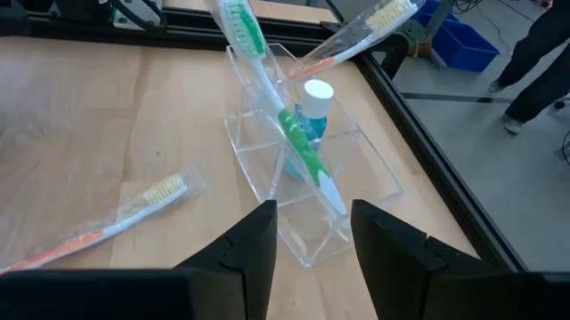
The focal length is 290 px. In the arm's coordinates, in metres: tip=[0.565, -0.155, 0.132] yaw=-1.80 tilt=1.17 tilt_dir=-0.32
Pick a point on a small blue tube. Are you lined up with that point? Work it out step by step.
Small blue tube: at (312, 116)
Where the gripper would land, going straight down: (266, 316)
Gap right in the picture: about 0.016 m
Gap up in the picture: about 0.109 m
Picture right, in the arm's axes = (cos(yaw), sin(yaw)) = (cos(-1.80), sin(-1.80)) = (-0.227, -0.974)
Picture up, in the arm's axes = (-sin(yaw), cos(yaw)) = (0.974, -0.227)
Move = gap right * picture right + gap up * picture up = 0.016 * (-0.227, -0.974) + 0.109 * (0.974, -0.227) = (0.103, -0.040) m
New position = tip + move = (0.565, -0.155) + (0.103, -0.040) = (0.668, -0.195) m
Length of the move = sqrt(0.103^2 + (-0.040)^2) = 0.110 m
Lined up (within 0.02 m)? 0.110 >= 0.02, so no
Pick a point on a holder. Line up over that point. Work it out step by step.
Holder: at (256, 161)
Where the gripper would land, going straight down: (266, 316)
Gap right in the picture: about -0.017 m
Gap up in the picture: about 0.132 m
Picture right, in the arm's axes = (cos(yaw), sin(yaw)) = (cos(-1.80), sin(-1.80)) = (-0.227, -0.974)
Picture up, in the arm's axes = (-sin(yaw), cos(yaw)) = (0.974, -0.227)
Move = gap right * picture right + gap up * picture up = -0.017 * (-0.227, -0.974) + 0.132 * (0.974, -0.227) = (0.132, -0.013) m
New position = tip + move = (0.565, -0.155) + (0.132, -0.013) = (0.697, -0.168) m
Length of the move = sqrt(0.132^2 + (-0.013)^2) = 0.133 m
Lined up to begin with (within 0.02 m)? 0.133 >= 0.02, so no
